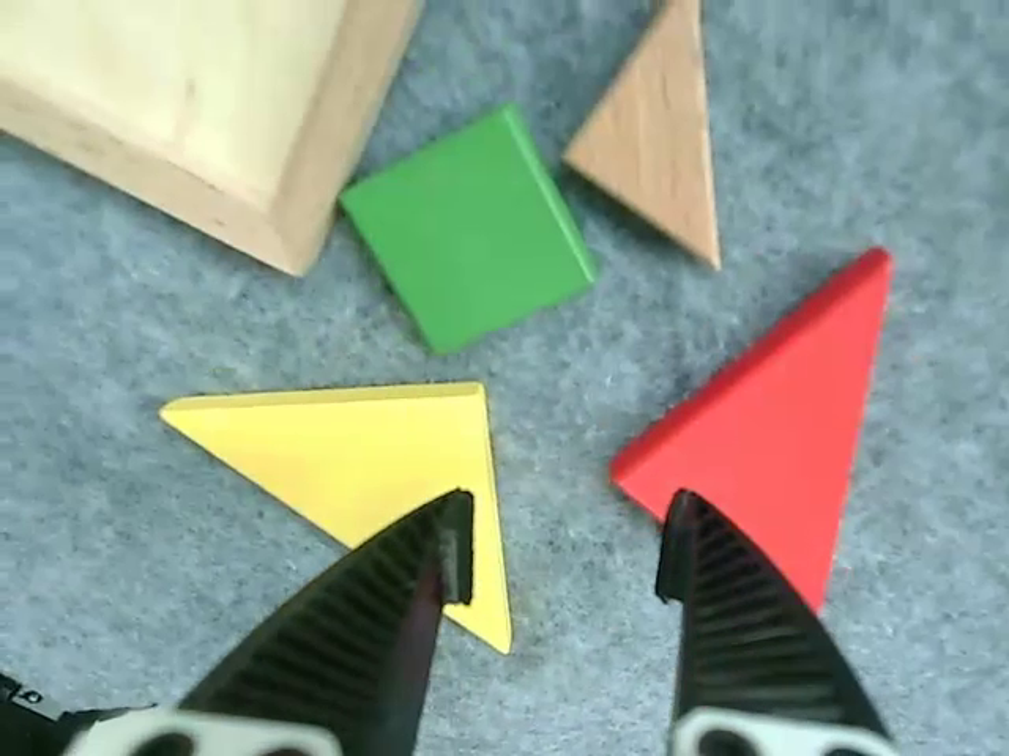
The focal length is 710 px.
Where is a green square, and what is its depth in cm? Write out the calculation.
Location: (469, 226)
Edge pixels: (423, 149), (515, 321)
Size in pixels = √((515 − 423)² + (321 − 149)²) = 195 px
True size ≈ 3.5 cm
Distance = focal length × true size / size in pixels = 710 × 3.5 / 195 = 12.7 cm
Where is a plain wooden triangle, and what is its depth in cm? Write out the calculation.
Location: (662, 133)
Edge pixels: (570, 144), (708, 133)
Size in pixels = √((708 − 570)² + (144 − 133)²) = 138 px
True size ≈ 2.3 cm
Distance = focal length × true size / size in pixels = 710 × 2.3 / 138 = 11.8 cm
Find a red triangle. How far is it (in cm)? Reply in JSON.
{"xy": [773, 427], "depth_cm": 14.4}
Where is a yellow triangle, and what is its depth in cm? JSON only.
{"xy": [371, 449], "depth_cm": 14.9}
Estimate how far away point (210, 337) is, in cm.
14.9
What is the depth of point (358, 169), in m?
0.131
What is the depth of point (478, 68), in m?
0.122
